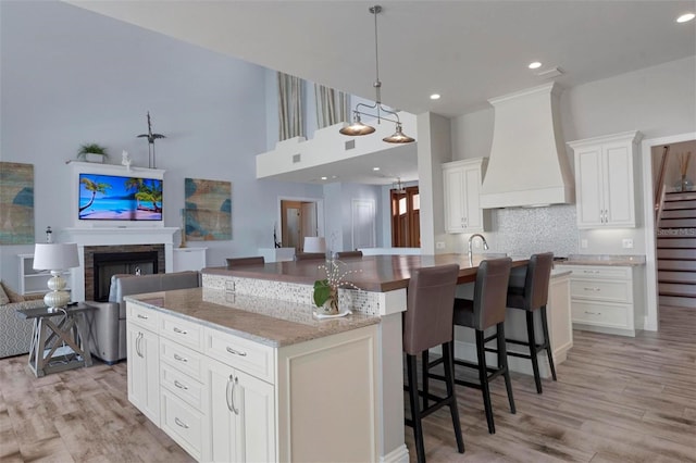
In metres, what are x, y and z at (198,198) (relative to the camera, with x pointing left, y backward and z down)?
(3.32, -9.08, -0.74)

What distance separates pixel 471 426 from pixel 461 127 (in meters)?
4.78

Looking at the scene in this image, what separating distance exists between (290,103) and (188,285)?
648cm

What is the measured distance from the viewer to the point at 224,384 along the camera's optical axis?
1.91m

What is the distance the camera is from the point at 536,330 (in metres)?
3.45

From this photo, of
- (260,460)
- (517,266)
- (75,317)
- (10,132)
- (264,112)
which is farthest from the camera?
(264,112)

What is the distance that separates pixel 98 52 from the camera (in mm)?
7797

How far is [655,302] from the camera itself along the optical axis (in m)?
4.77

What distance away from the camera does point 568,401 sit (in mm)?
2965

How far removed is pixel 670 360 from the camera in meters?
3.79

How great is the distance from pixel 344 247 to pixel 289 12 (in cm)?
820

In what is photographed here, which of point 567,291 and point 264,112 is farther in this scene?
point 264,112

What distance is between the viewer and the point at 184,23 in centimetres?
341

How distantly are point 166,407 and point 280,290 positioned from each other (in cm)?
94

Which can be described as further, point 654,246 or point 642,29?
point 654,246

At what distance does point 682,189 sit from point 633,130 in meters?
5.53

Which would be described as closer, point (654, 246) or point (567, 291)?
point (567, 291)

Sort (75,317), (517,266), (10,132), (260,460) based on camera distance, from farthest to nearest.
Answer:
(10,132) > (75,317) > (517,266) > (260,460)

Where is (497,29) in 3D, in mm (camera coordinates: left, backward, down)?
(-1348, -3689, -1818)

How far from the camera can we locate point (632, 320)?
454 centimetres

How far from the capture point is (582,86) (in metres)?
5.18

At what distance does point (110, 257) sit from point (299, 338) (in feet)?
24.0

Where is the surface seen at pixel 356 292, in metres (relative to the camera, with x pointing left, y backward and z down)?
(-0.04, -2.22, 0.33)
